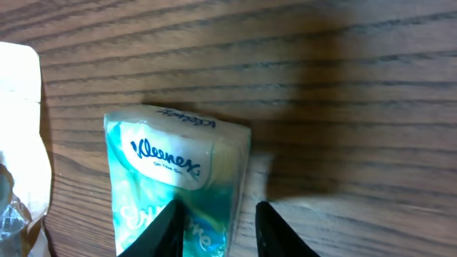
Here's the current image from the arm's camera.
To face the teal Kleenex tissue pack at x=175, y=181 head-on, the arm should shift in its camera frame up.
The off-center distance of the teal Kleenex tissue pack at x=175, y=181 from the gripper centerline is 18 millimeters left.
